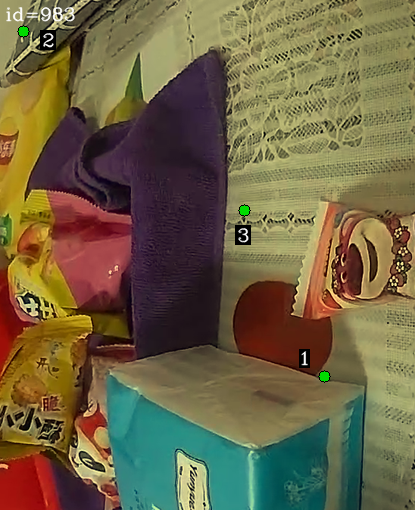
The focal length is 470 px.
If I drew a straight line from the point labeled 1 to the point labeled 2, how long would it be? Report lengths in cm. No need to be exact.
Approx. 35 cm.
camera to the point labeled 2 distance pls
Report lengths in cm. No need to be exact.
Approx. 34 cm.
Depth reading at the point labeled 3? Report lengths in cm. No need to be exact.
Approx. 19 cm.
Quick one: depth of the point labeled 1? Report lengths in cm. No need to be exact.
Approx. 16 cm.
